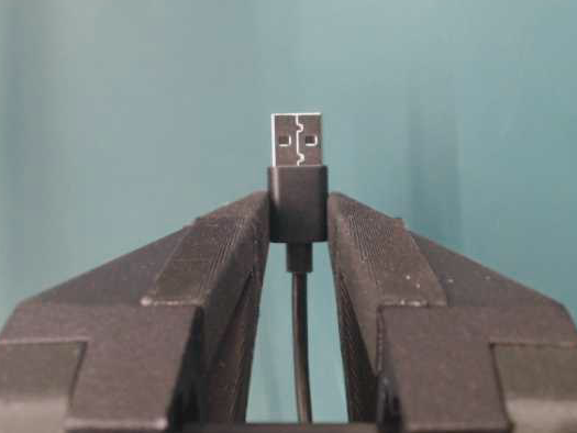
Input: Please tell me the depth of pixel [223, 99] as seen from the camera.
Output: 23.3cm.
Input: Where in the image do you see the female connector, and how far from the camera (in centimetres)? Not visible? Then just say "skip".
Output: skip
